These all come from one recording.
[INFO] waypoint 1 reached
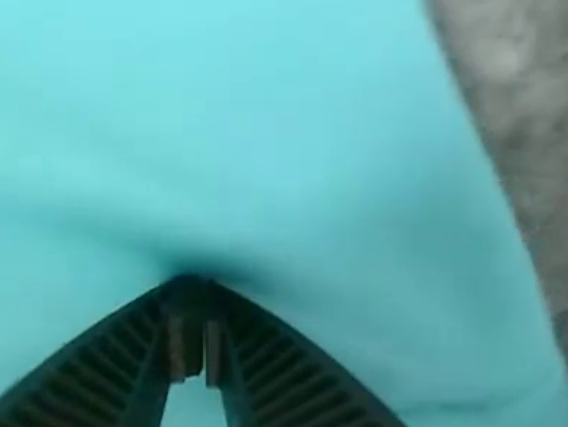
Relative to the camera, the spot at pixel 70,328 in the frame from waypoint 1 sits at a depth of 5.0 in.
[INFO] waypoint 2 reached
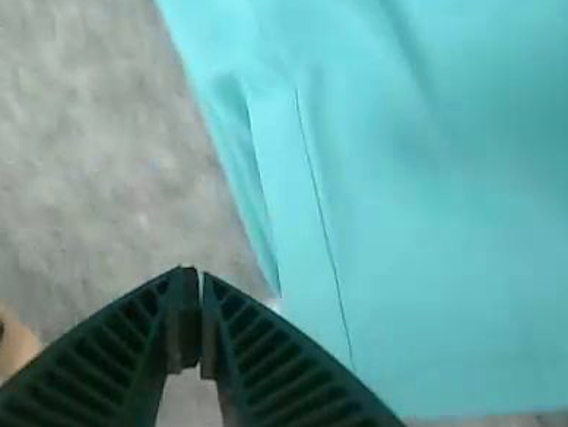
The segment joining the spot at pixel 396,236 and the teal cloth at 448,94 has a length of 1.9 in.
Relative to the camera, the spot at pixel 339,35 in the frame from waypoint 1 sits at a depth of 4.3 in.
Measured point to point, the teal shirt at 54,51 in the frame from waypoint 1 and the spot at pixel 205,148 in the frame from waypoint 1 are 1.2 in apart.
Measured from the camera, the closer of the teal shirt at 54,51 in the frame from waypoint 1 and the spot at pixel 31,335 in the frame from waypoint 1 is the teal shirt at 54,51 in the frame from waypoint 1.
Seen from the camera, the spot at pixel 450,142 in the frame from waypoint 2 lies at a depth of 7.6 in.
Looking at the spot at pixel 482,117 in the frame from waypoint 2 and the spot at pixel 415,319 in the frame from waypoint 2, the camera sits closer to the spot at pixel 482,117 in the frame from waypoint 2.
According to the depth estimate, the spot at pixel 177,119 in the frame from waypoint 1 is 4.4 in from the camera.
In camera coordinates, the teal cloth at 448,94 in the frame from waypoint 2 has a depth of 7.3 in.
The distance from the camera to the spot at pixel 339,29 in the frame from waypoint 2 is 6.9 in.
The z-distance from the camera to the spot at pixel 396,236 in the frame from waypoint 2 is 8.3 in.
